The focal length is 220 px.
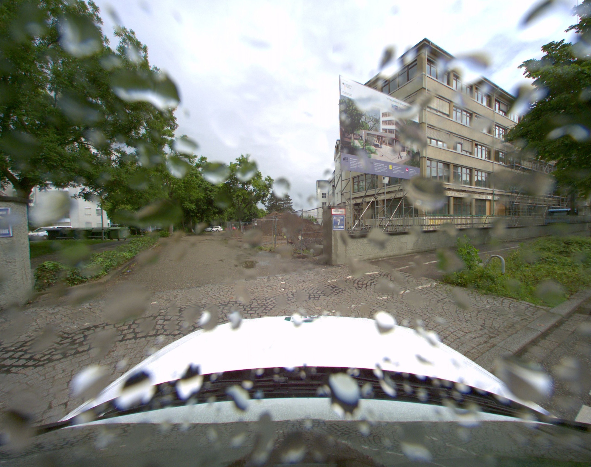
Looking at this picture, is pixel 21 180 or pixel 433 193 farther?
pixel 433 193

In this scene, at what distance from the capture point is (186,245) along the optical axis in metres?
17.2

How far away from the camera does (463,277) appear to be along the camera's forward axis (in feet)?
17.1

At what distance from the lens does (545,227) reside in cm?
1807

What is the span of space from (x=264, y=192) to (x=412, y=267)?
26750 millimetres

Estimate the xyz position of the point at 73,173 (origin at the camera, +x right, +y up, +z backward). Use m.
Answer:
(-8.80, 2.25, -8.59)

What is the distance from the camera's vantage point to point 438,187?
26.6 m

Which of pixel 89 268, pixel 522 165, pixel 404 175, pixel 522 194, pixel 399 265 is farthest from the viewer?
pixel 522 194

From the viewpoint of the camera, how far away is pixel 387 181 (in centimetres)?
978

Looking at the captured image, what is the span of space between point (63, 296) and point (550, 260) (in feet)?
39.6

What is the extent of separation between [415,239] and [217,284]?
331 inches

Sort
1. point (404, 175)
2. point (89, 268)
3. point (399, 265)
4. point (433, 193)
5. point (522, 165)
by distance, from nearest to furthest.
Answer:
point (89, 268), point (399, 265), point (404, 175), point (433, 193), point (522, 165)

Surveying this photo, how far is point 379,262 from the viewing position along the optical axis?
7.74 m

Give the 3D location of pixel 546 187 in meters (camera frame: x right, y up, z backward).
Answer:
(23.96, 4.25, -21.43)

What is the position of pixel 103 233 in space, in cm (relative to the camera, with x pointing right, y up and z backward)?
(-2041, -15, -2302)

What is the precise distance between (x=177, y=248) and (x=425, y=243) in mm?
14505

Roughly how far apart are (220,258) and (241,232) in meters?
23.3

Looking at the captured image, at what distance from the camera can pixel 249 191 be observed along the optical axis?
37423 mm

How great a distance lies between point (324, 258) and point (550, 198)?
6570cm

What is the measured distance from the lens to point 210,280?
5677 millimetres

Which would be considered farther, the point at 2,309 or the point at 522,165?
the point at 522,165

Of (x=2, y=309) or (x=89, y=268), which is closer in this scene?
(x=2, y=309)

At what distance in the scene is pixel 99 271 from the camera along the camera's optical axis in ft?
17.7
